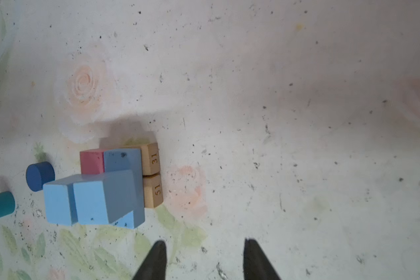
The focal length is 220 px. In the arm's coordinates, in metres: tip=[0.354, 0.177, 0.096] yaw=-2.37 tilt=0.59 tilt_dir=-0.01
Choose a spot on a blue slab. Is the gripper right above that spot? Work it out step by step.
Blue slab: pixel (121, 157)
Spot straight below the gripper: (250, 189)
Error right in the picture ~ -0.098 m
Error up in the picture ~ 0.021 m
Picture right, in the arm's axes = (cos(yaw), sin(yaw)) = (cos(-2.37), sin(-2.37)) = (-0.717, -0.697)
Picture up, in the arm's axes = (-sin(yaw), cos(yaw)) = (0.697, -0.717)
Move = error right * picture right + error up * picture up = -0.098 * (-0.717, -0.697) + 0.021 * (0.697, -0.717) = (0.085, 0.053) m
Goal = tip + move = (0.354, 0.177) + (0.085, 0.053) = (0.439, 0.230) m
Length of the move = sqrt(0.085**2 + 0.053**2) = 0.100 m
Lined up (within 0.02 m)? 0.100 >= 0.02, so no
